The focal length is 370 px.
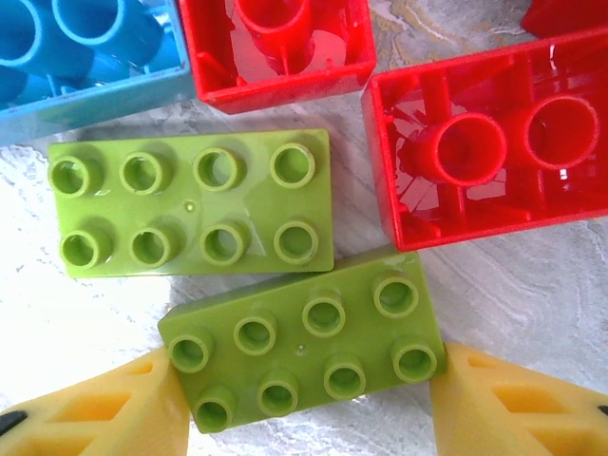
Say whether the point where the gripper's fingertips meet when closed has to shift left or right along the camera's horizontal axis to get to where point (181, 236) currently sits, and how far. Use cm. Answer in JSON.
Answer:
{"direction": "left", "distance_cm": 2.9}

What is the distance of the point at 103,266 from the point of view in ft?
0.288

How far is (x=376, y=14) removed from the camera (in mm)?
83

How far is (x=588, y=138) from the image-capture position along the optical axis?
64 millimetres

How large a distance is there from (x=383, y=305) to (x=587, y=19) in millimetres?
66

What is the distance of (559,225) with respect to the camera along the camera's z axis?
8.9cm

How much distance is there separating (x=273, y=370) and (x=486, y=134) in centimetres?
6.7

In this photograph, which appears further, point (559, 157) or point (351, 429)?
point (351, 429)

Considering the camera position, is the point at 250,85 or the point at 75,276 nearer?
the point at 250,85

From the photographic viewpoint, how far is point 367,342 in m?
0.084

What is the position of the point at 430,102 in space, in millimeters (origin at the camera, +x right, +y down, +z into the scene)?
(25, -25, 73)

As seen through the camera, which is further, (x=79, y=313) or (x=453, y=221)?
(x=79, y=313)

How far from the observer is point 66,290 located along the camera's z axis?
0.322ft

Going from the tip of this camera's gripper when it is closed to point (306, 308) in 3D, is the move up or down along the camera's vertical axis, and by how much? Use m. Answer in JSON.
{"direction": "up", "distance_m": 0.018}

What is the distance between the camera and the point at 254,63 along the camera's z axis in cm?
8.6

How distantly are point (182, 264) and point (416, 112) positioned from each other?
64 millimetres

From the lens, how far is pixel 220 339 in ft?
0.282

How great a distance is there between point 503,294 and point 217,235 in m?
0.072

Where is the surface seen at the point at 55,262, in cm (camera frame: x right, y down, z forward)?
(-6.6, 0.9, 9.7)

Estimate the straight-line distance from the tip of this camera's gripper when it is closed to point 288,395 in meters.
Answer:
0.009

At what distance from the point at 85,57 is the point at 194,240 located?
0.145ft

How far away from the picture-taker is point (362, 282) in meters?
0.082

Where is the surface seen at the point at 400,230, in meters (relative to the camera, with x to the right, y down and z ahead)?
(0.017, 0.000, 0.067)

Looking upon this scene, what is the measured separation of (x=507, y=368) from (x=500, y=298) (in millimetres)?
20

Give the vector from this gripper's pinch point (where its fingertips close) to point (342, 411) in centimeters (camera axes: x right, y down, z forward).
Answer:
(0.9, 1.4, 0.6)
